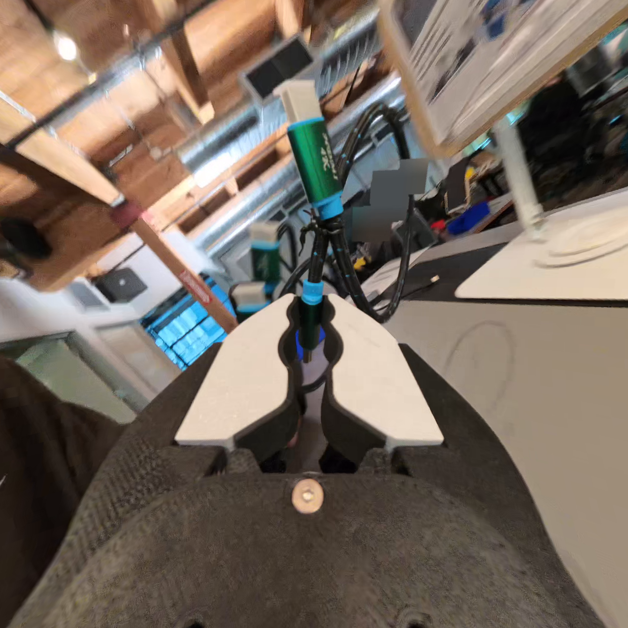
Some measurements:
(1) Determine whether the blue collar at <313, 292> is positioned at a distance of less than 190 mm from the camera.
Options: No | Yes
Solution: Yes
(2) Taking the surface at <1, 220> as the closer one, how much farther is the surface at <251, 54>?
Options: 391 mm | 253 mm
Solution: 391 mm
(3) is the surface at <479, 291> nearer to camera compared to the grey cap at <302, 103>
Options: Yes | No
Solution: No
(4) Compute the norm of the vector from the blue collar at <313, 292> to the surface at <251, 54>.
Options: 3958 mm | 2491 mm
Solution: 3958 mm
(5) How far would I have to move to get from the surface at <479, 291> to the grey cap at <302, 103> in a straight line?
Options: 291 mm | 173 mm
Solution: 291 mm
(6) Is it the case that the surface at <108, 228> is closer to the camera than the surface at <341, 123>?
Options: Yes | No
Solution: Yes
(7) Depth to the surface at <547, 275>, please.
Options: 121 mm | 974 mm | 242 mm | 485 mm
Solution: 242 mm
